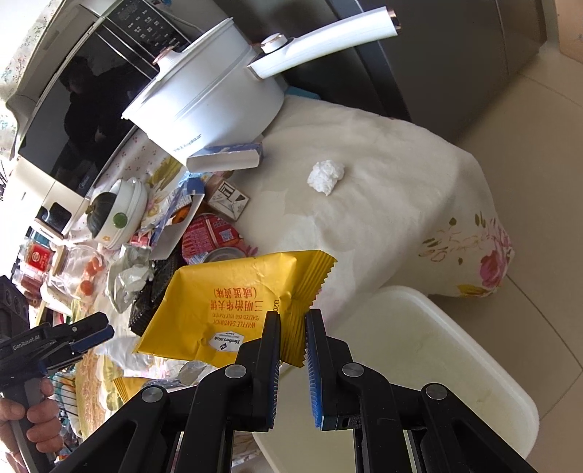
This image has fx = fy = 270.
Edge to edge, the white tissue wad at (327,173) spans 1 inch.
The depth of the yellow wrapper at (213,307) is 5 inches.
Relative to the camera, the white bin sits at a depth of 9 inches.
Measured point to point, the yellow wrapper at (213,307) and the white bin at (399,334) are 7 inches apart.
